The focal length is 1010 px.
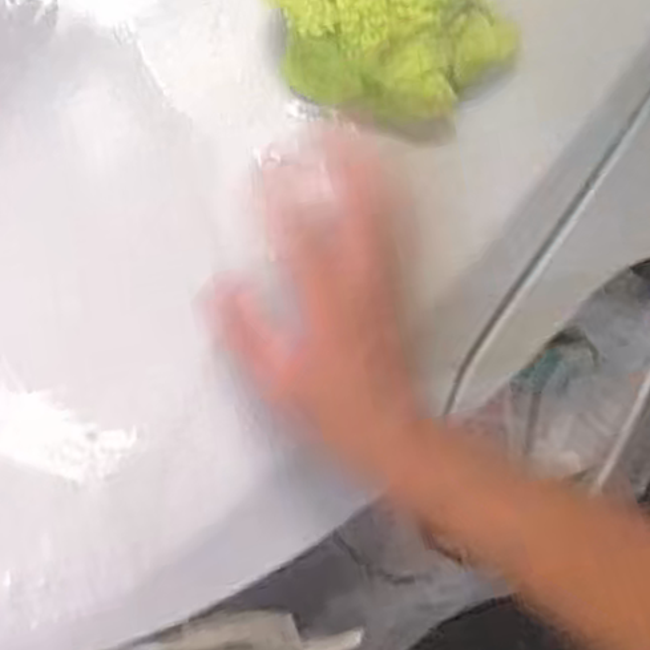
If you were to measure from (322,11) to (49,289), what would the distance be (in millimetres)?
221

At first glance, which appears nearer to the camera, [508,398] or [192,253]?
[192,253]

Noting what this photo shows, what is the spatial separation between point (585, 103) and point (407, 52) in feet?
0.40

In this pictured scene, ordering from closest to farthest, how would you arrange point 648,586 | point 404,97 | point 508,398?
point 648,586
point 404,97
point 508,398

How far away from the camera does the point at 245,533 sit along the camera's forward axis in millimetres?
579

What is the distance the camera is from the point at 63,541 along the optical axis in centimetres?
58.6

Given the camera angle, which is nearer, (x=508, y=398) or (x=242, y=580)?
(x=242, y=580)

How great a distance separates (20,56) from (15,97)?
0.03 metres

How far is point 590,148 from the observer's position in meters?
0.60

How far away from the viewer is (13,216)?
577 millimetres

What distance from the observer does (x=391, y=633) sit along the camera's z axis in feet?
3.60

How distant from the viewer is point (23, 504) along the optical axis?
585mm

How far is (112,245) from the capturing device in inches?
22.50

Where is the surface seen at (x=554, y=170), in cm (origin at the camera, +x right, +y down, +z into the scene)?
(13.6, -9.3, 60.1)

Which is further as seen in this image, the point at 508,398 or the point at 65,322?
the point at 508,398

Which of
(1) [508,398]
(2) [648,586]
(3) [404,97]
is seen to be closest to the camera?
(2) [648,586]

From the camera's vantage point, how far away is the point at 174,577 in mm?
590

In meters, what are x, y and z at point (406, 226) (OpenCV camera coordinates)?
(0.044, -0.055, 0.551)

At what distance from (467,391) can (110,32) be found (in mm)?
305

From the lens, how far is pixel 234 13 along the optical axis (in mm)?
581

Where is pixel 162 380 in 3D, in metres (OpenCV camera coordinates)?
(-0.090, 0.029, 0.564)

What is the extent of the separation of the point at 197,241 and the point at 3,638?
0.819 feet

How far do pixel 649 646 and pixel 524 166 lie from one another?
0.911 ft
